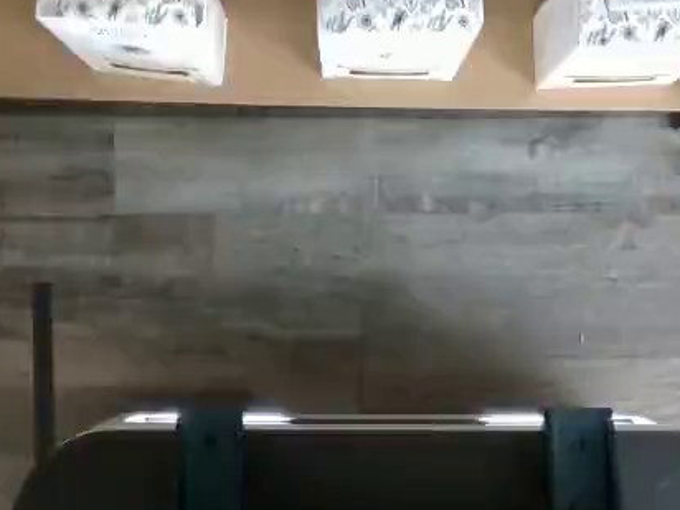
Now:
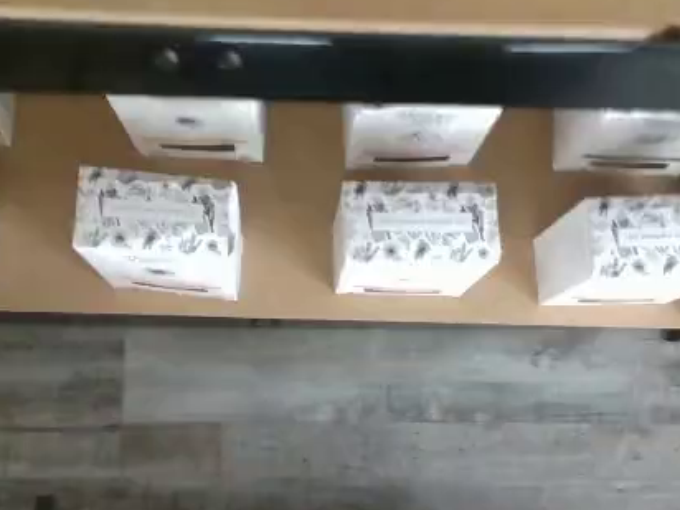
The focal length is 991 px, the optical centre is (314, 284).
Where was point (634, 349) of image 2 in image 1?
[637, 136]
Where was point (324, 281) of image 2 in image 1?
[311, 66]
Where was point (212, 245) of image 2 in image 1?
[178, 15]
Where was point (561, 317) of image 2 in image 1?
[559, 101]
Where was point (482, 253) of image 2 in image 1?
[462, 21]
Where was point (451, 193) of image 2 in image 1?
out of view
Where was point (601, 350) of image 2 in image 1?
[602, 138]
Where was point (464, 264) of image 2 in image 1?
[444, 35]
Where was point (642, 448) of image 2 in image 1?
[639, 237]
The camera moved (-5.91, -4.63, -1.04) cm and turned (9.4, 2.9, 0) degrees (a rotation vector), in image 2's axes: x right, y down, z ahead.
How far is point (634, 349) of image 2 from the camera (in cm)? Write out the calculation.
Same point in image 1: (637, 136)
Lens distortion: small
Corrected for the turn = (637, 136) rotated by (-9.4, -2.9, 0) degrees = (579, 301)
Shift in x = 579 − 634 = -55 px
Pixels from centre = 579 − 314 = 265 px
Depth = (focal length × move right − pixels from centre × move ahead) / shift = (991 × (-5.91) − 265 × (-1.04)) / (-55) = (-5856.81 − (-275.6)) / (-55) = -5581.21 / (-55) = 101.5 cm
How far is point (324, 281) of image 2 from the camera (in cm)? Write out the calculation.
Same point in image 1: (311, 66)
Lens distortion: small
Corrected for the turn = (311, 66) rotated by (-9.4, -2.9, 0) degrees = (261, 232)
Shift in x = 261 − 324 = -63 px
Pixels from centre = 261 − 314 = -53 px
Depth = (focal length × move right − pixels from centre × move ahead) / shift = (991 × (-5.91) − (-53) × (-1.04)) / (-63) = (-5856.81 − 55.12) / (-63) = -5911.93 / (-63) = 93.8 cm
